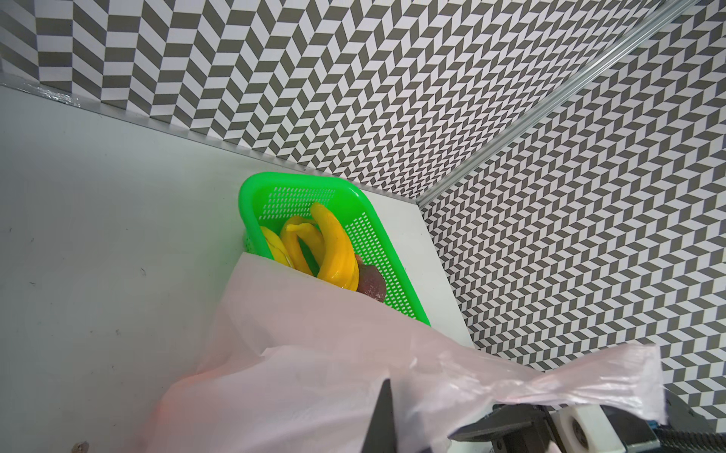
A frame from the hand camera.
Q: Work out how much farther the surface at 664,203 lies from the camera than the surface at 454,59 does.
A: 8.3 cm
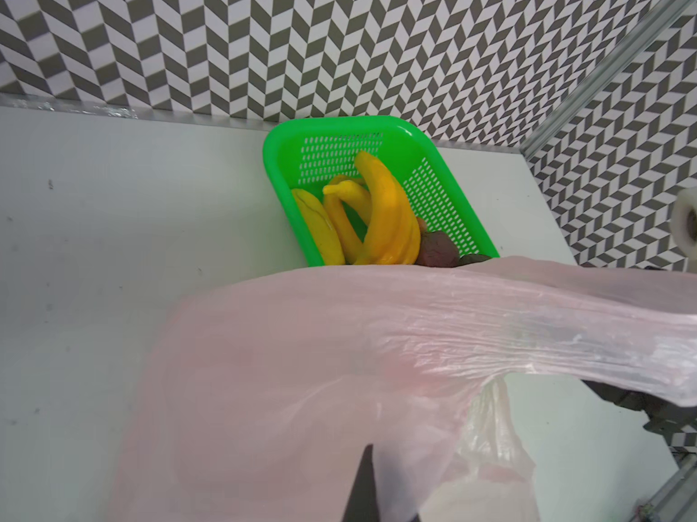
Q: Work out how much farther the surface at 607,12 lies from the camera than the surface at 46,265 does.
A: 17.5 cm
